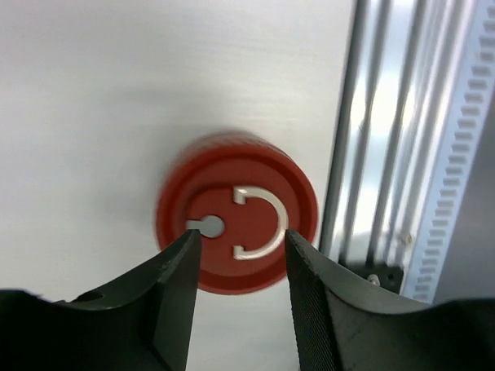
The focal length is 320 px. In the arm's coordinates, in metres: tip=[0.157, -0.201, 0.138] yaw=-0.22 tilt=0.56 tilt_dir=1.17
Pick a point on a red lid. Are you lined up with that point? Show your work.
Red lid: pixel (232, 177)
Spot straight below the gripper: (229, 192)
Offset right in the image ~ 0.003 m
Offset up in the image ~ 0.010 m
Image right, in the arm's axes = (cos(yaw), sin(yaw)) = (cos(-0.22), sin(-0.22)) = (0.976, -0.218)
Image up, in the arm's axes = (-sin(yaw), cos(yaw)) = (0.218, 0.976)
Move = offset right * image right + offset up * image up = 0.003 * (0.976, -0.218) + 0.010 * (0.218, 0.976) = (0.005, 0.009) m
New position = tip + move = (0.157, -0.201) + (0.005, 0.009) = (0.162, -0.192) m
Distance to move = sqrt(0.005**2 + 0.009**2) = 0.010 m
Lined up (within 0.02 m)? 0.010 < 0.02, so yes
